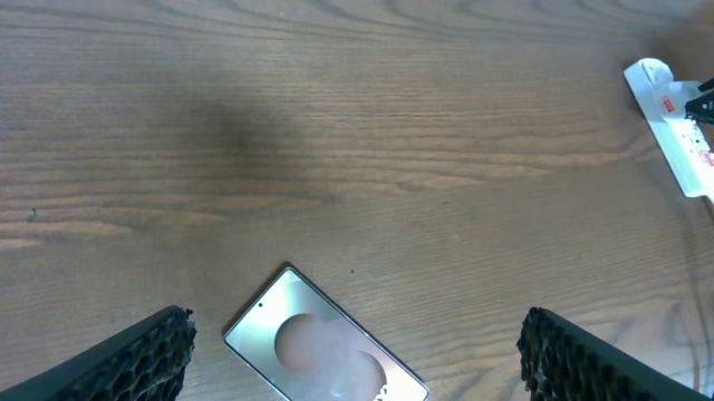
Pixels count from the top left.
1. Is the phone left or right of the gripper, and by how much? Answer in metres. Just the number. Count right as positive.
-0.049
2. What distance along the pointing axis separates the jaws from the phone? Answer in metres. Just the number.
0.141
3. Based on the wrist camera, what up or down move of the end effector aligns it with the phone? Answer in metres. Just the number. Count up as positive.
-0.158
